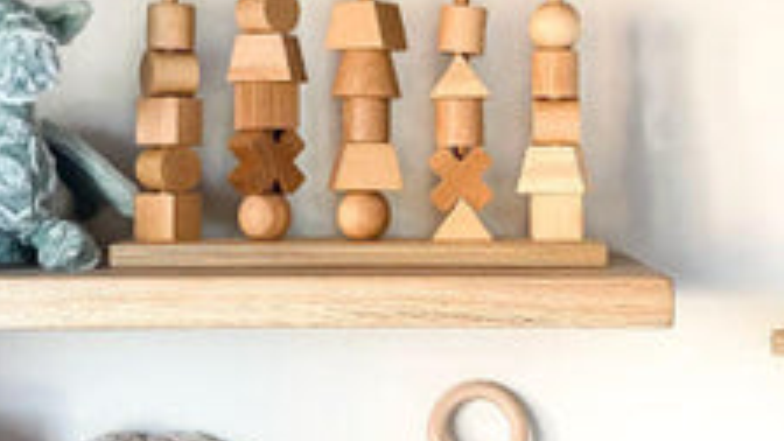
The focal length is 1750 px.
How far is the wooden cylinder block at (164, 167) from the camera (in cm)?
134.9
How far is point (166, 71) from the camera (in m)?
1.362
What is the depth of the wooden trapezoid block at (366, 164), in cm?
134.6
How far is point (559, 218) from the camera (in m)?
1.345
